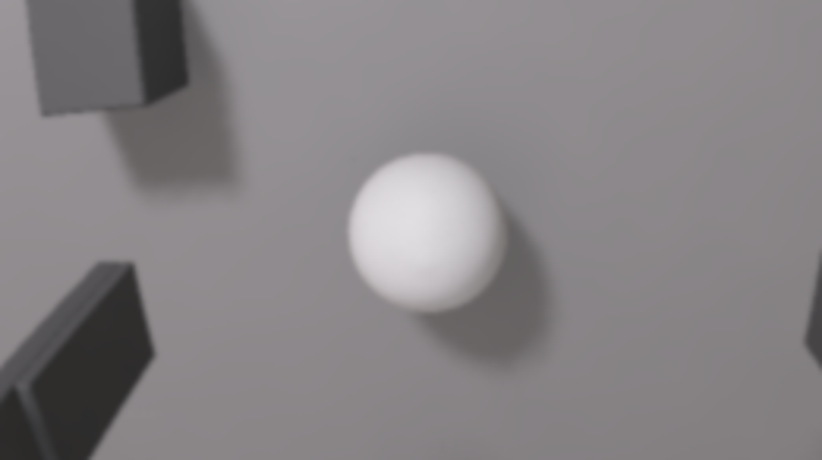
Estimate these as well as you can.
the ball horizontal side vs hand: left
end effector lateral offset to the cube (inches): left by 3
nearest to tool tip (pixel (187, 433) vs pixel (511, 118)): pixel (511, 118)
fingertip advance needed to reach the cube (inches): 3
